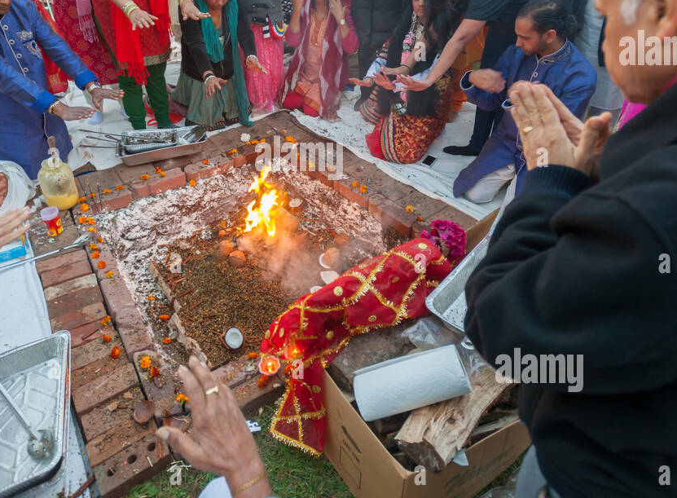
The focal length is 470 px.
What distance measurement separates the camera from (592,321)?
38.3 inches

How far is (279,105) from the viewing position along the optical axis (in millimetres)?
5477

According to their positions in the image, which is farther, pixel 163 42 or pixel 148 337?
pixel 163 42

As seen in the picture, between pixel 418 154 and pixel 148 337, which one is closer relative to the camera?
pixel 148 337

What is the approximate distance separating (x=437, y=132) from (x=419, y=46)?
888mm

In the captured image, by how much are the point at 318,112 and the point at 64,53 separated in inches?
104

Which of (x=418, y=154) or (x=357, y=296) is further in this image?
(x=418, y=154)

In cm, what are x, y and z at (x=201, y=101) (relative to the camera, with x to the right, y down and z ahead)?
(-148, -159, 479)

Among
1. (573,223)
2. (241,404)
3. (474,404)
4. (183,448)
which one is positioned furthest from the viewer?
(241,404)

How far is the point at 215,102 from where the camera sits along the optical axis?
480 cm

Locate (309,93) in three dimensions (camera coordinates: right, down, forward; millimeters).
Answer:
(-351, -1838, 5325)

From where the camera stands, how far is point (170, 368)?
269cm

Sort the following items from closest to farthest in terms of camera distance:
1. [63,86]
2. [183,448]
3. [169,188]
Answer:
1. [183,448]
2. [169,188]
3. [63,86]

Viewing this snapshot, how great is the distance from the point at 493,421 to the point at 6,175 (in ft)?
12.7

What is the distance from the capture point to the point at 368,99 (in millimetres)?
5317

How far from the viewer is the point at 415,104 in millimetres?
4484

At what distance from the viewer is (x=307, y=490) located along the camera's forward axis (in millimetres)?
2448

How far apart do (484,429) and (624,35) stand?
171 centimetres

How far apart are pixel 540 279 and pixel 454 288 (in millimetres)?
1634

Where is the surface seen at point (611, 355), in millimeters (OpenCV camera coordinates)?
(509, 194, 962)

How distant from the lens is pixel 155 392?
2536 millimetres

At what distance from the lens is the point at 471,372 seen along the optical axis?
2308mm

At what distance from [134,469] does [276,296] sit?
1304mm
